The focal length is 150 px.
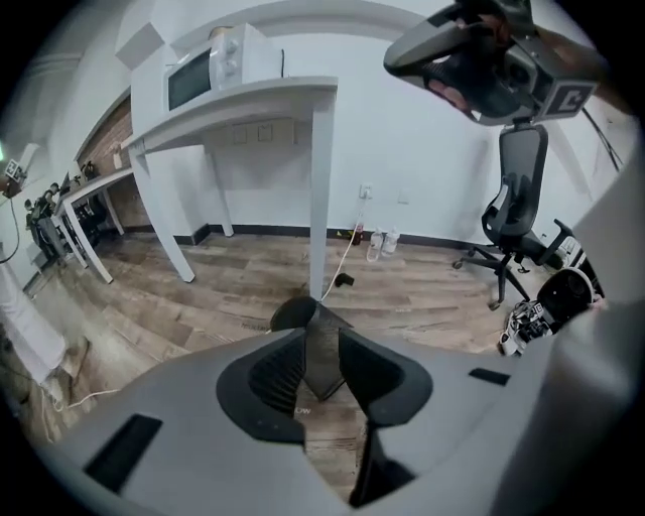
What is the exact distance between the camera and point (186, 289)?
630 mm

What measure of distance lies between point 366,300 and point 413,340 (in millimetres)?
263

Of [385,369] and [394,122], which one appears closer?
[385,369]

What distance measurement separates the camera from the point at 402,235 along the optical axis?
3.391ft

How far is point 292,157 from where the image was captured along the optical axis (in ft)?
2.519

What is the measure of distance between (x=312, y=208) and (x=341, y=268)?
0.496 metres

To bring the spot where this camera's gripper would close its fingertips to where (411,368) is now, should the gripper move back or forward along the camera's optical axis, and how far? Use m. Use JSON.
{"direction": "back", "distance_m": 0.056}

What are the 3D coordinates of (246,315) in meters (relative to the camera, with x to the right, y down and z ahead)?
(-0.319, 0.249, 0.568)

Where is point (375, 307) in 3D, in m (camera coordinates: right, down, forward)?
(0.232, 0.232, 0.638)

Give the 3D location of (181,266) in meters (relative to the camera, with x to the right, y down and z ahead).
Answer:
(-0.721, 0.054, 0.610)

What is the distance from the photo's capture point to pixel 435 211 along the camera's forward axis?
90.2 cm

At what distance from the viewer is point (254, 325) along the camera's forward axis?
54.2 cm

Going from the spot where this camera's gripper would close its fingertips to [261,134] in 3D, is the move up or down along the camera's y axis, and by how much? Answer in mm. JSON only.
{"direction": "up", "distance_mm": 604}

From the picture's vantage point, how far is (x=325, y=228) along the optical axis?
1.453 ft

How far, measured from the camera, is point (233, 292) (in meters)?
0.654

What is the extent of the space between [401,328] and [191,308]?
933mm

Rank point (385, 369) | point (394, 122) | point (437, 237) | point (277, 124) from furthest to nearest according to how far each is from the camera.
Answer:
point (437, 237), point (394, 122), point (277, 124), point (385, 369)

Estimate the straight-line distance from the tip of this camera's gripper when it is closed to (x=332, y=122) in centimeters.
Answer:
39.2

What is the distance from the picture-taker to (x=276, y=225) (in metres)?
1.033

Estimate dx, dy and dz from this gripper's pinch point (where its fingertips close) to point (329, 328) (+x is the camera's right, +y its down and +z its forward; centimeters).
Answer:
(1.5, 22.7, 44.7)

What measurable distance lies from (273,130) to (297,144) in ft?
0.680

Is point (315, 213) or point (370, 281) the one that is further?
point (370, 281)

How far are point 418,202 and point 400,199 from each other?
0.136 meters

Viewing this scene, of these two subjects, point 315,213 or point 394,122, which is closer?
point 315,213

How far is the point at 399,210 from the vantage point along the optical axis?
3.042 ft

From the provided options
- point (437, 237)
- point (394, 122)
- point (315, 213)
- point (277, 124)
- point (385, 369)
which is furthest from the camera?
point (437, 237)

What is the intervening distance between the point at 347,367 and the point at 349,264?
2.574ft
